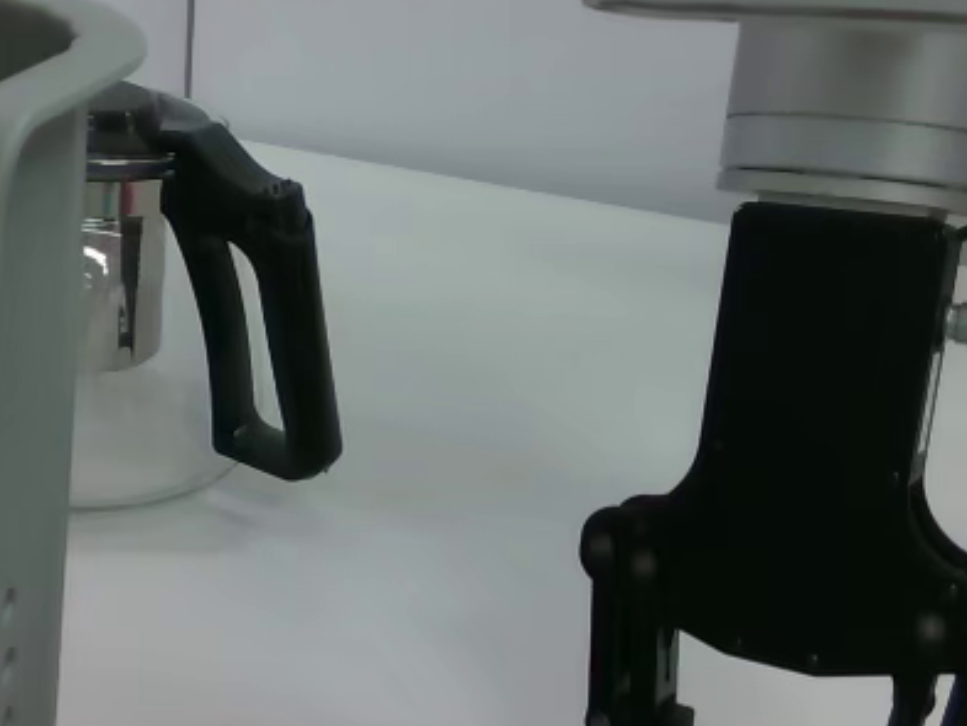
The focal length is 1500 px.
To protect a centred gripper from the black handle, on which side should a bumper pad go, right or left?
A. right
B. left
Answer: B
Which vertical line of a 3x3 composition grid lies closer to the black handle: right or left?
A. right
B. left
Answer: B
